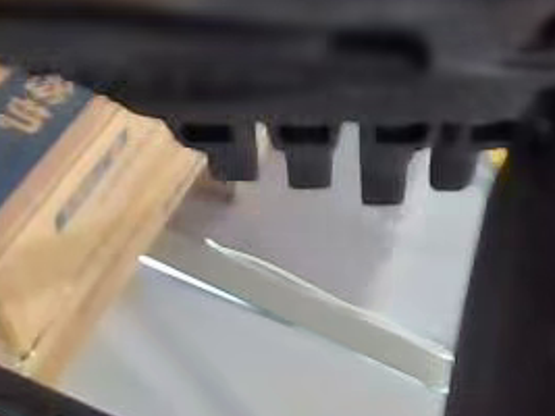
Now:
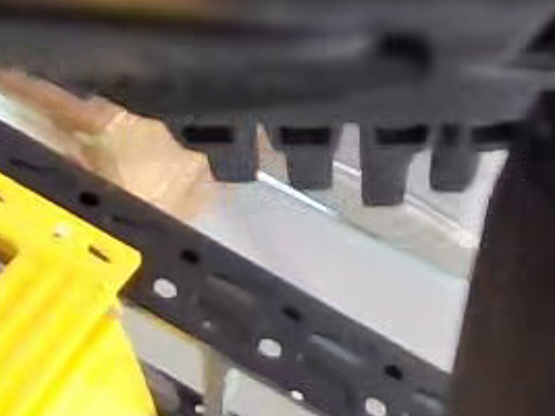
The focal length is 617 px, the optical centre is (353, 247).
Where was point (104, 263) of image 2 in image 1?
out of view
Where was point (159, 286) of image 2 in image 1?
out of view
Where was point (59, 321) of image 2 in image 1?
out of view
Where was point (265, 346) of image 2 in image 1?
out of view
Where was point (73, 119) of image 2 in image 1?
out of view
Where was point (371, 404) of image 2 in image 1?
out of view
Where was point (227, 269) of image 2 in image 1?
out of view
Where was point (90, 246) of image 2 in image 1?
out of view
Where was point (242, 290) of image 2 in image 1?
out of view
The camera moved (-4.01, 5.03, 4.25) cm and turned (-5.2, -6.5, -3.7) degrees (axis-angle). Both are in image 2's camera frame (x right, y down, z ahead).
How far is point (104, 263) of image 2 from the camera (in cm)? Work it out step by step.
Same point in image 1: out of view, so can't triangulate
Depth ≈ 30.3 cm
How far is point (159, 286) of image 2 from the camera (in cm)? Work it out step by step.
Same point in image 1: out of view, so can't triangulate
Depth ≈ 30.9 cm
